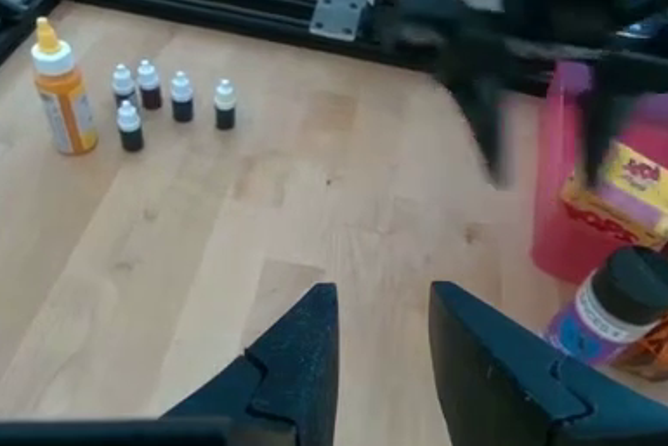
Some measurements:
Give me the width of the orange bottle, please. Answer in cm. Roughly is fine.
Approx. 3 cm

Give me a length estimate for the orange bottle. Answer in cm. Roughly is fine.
Approx. 11 cm

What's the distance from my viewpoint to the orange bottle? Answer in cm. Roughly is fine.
Approx. 42 cm

